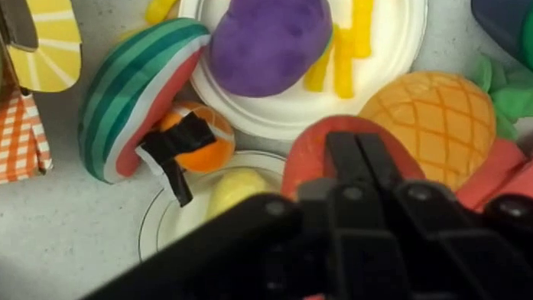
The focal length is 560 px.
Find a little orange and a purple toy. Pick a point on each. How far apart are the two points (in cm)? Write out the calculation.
Little orange: at (206, 153), depth: about 36.7 cm
Purple toy: at (270, 34), depth: about 33.2 cm
Gap across the image: about 8.4 cm
Depth gap = 36.7 - 33.2 = 3.5 cm
Straight-line distance = sqrt(gap across the image^2 + depth gap^2) = sqrt(8.4^2 + 3.5^2) = 9.1 cm
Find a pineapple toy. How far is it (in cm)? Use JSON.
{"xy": [435, 124], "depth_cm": 35.7}
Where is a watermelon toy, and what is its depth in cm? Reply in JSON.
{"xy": [128, 91], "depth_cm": 33.4}
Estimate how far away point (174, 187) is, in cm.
37.7
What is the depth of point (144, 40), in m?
0.335
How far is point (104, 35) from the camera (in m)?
0.381
